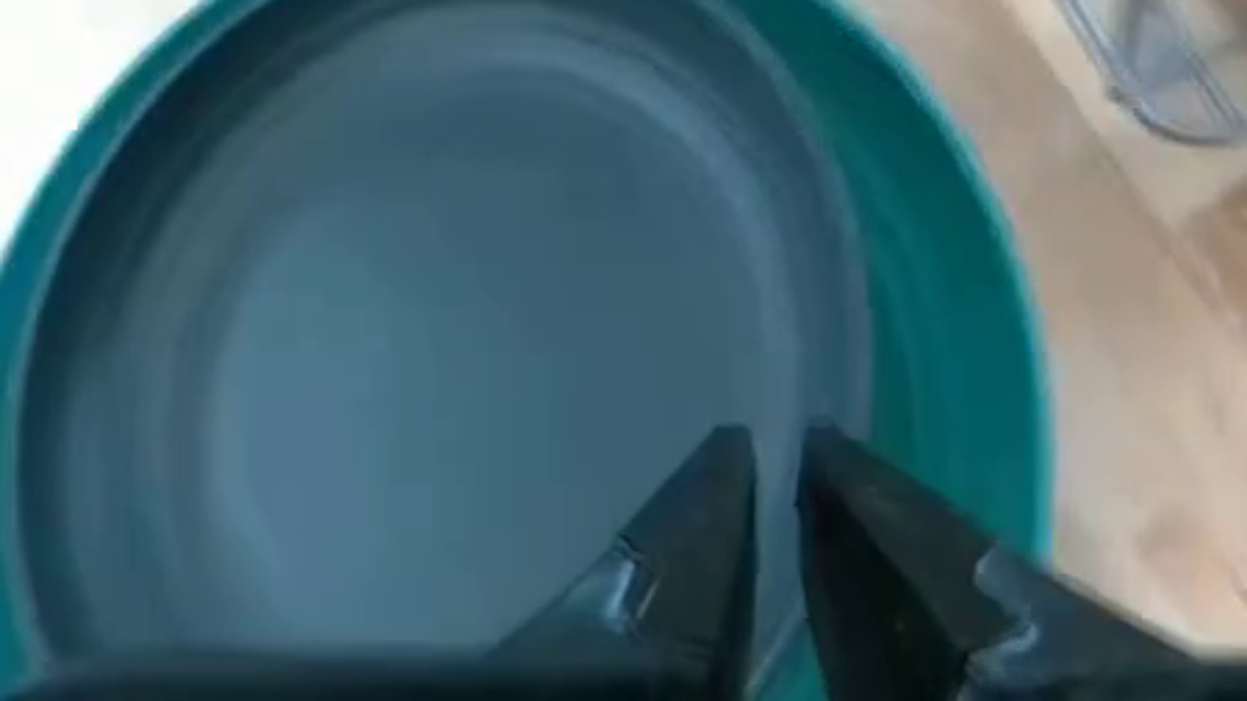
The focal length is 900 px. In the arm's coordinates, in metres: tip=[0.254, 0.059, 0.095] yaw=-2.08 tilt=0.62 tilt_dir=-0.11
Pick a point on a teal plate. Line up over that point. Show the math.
Teal plate: pixel (960, 405)
Going straight down, the gripper lands at: (863, 495)
Error right in the picture ~ 0.022 m
Error up in the picture ~ 0.018 m
Picture right, in the arm's axes = (cos(yaw), sin(yaw)) = (cos(-2.08), sin(-2.08)) = (-0.487, -0.873)
Picture up, in the arm's axes = (-sin(yaw), cos(yaw)) = (0.873, -0.487)
Move = error right * picture right + error up * picture up = 0.022 * (-0.487, -0.873) + 0.018 * (0.873, -0.487) = (0.005, -0.028) m
Goal = tip + move = (0.254, 0.059) + (0.005, -0.028) = (0.259, 0.031) m
Length of the move = sqrt(0.005**2 + (-0.028)**2) = 0.028 m
Lined up already (within 0.02 m)? 0.028 >= 0.02, so no
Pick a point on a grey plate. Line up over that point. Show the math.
Grey plate: pixel (461, 261)
Going straight down, the gripper lands at: (863, 495)
Error right in the picture ~ -0.086 m
Error up in the picture ~ 0.052 m
Picture right, in the arm's axes = (cos(yaw), sin(yaw)) = (cos(-2.08), sin(-2.08)) = (-0.487, -0.873)
Picture up, in the arm's axes = (-sin(yaw), cos(yaw)) = (0.873, -0.487)
Move = error right * picture right + error up * picture up = -0.086 * (-0.487, -0.873) + 0.052 * (0.873, -0.487) = (0.087, 0.050) m
Goal = tip + move = (0.254, 0.059) + (0.087, 0.050) = (0.341, 0.109) m
Length of the move = sqrt(0.087**2 + 0.050**2) = 0.100 m
Lined up already (within 0.02 m)? 0.100 >= 0.02, so no
